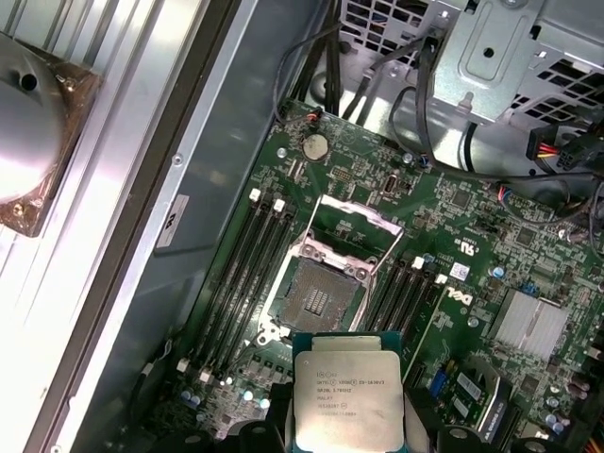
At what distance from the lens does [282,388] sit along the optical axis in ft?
0.469

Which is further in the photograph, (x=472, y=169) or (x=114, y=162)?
(x=114, y=162)

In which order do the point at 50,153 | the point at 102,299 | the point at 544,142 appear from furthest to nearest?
the point at 50,153 > the point at 544,142 > the point at 102,299

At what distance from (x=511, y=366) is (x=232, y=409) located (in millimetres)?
228

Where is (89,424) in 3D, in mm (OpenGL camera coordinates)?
(-116, -105, -202)

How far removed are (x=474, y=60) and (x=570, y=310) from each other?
0.211 metres

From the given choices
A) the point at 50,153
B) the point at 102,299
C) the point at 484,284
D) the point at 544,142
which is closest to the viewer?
the point at 102,299

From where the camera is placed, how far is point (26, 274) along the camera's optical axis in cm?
33.6

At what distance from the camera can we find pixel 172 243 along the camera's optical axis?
0.208 m

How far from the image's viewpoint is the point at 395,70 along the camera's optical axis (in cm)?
30.8

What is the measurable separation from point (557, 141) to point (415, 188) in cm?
9.9

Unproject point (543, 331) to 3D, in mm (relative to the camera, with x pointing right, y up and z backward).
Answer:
(183, -76, -281)

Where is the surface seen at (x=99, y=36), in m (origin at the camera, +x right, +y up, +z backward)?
(-0.183, 0.176, -0.333)

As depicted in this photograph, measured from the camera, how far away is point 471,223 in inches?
11.64

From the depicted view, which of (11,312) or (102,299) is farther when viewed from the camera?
(11,312)

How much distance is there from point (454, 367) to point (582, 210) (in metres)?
0.155

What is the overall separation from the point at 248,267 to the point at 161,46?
0.211 m

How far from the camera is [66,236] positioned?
0.335 meters

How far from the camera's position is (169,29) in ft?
1.073

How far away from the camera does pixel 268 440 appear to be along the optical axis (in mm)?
108

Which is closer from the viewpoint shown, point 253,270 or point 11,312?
point 253,270

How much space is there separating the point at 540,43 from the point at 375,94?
0.125 metres

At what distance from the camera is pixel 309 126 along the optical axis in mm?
301
